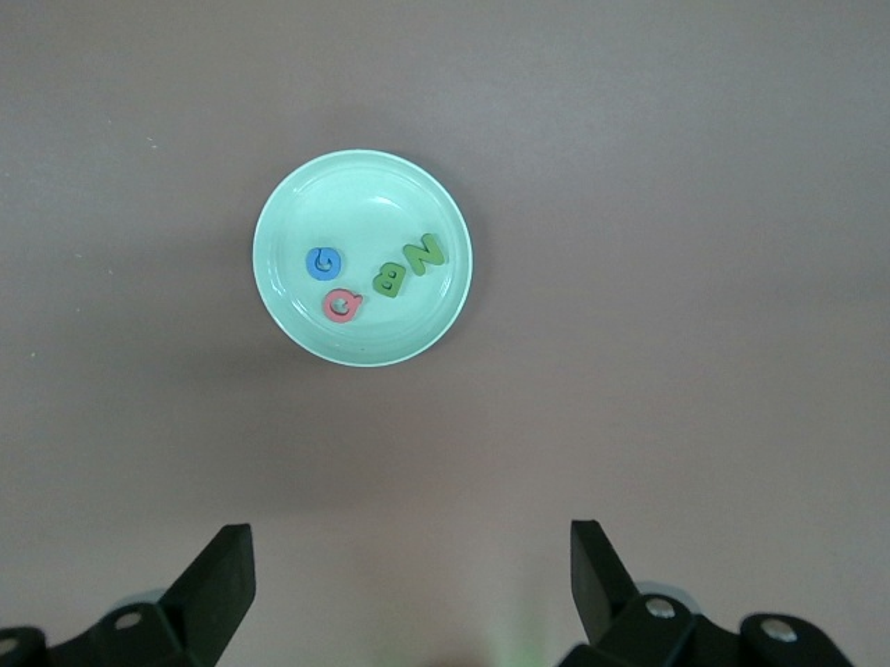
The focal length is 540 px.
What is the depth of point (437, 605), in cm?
63.1
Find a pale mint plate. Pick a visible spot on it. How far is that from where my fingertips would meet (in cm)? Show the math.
Where the fingertips would meet: at (412, 531), depth ≈ 16.4 cm
Pale mint plate: at (363, 250), depth ≈ 50.8 cm
Ahead = object depth - fingertip depth = 50.8 - 16.4 = 34.4 cm
Right of the fingertips ≈ -6.9 cm
Down from the fingertips ≈ -14.0 cm
Straight-line distance = sqrt(ahead^2 + right^2 + down^2) = sqrt(34.4^2 + (-6.9)^2 + (-14.0)^2) = 37.8 cm
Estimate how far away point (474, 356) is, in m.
0.545
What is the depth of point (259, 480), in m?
0.577
